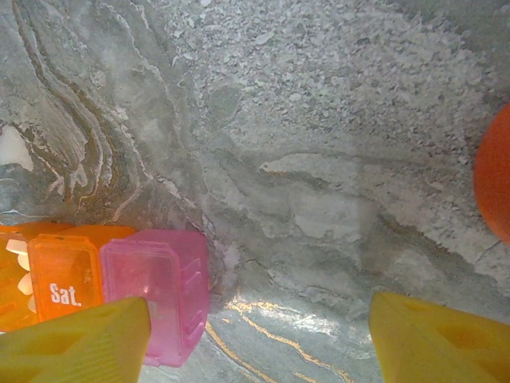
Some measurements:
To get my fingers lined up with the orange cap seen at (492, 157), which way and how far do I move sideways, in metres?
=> right: 0.059 metres
